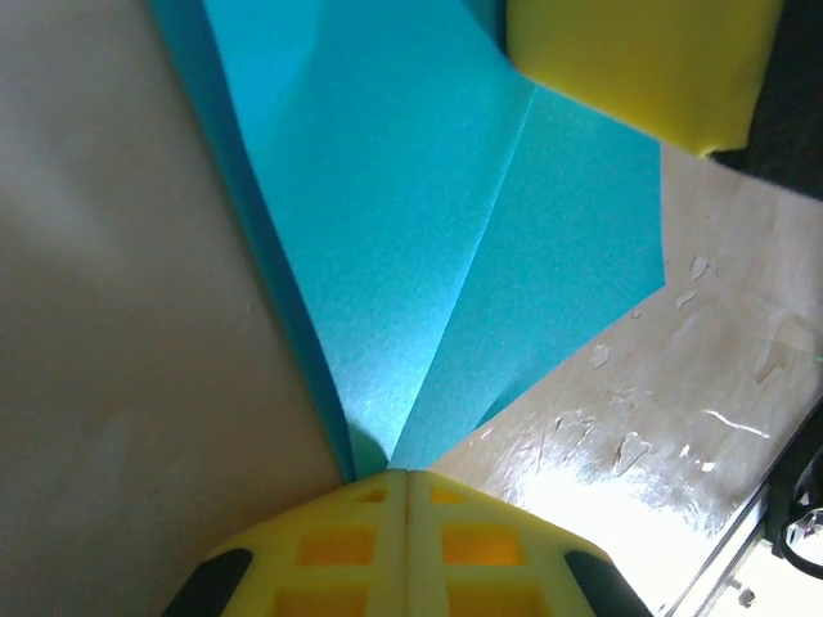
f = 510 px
the paper near x=425, y=232 less than 9.7 cm from the end effector fingertips
yes

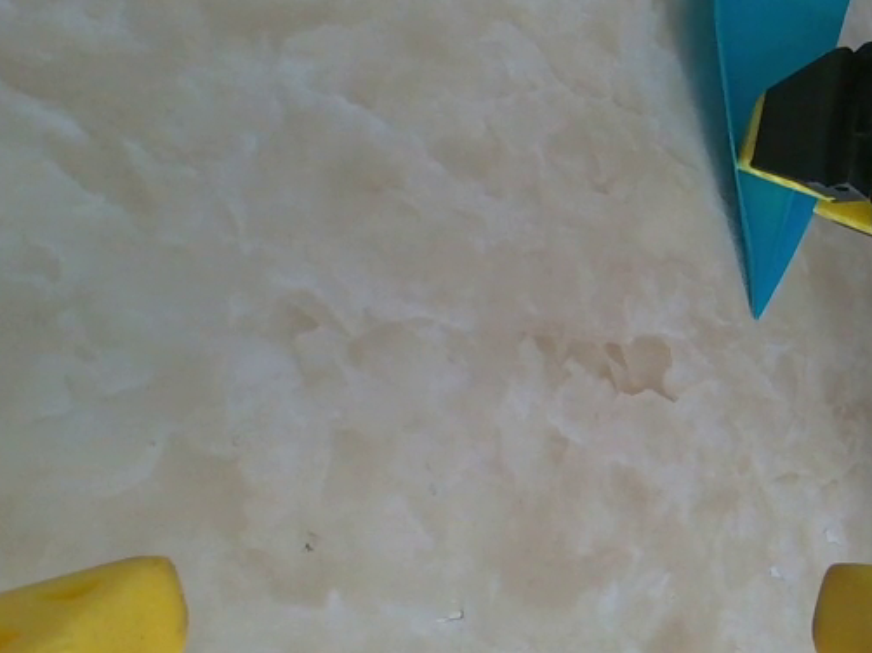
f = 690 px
the plane near x=784, y=28 less than 20 cm from the end effector fingertips
no

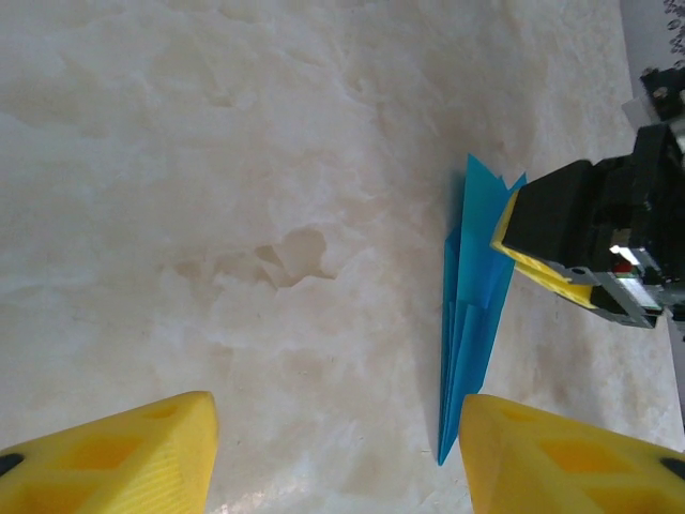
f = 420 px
the dart less than 8 cm from the end effector fingertips
no

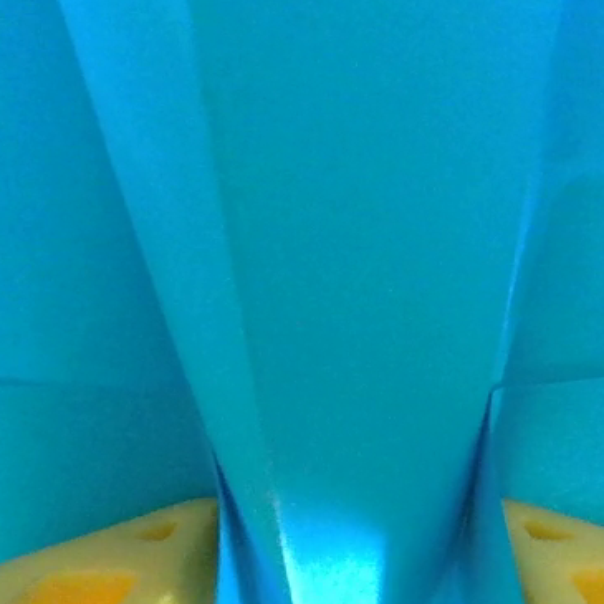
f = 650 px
the plane near x=366, y=210 less than 8.1 cm from the end effector fingertips
yes

